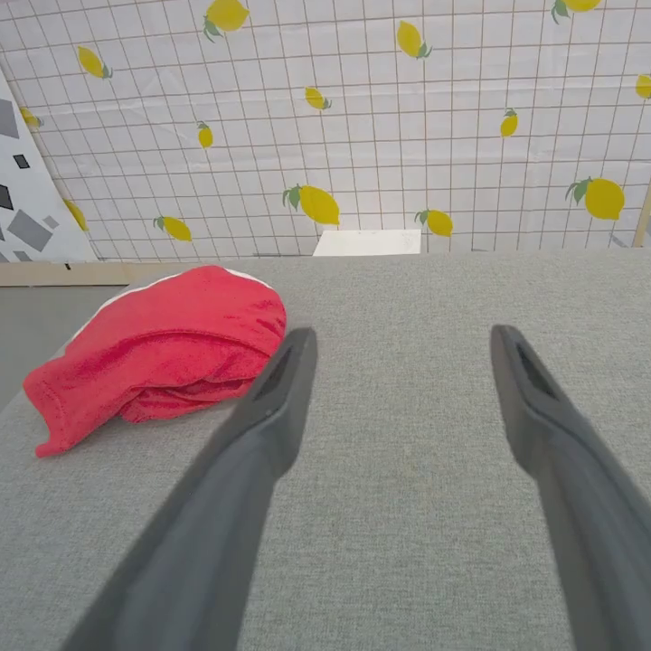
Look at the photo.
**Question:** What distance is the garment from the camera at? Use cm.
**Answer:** 26.7cm.

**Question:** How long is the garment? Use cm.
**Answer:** 17.6cm.

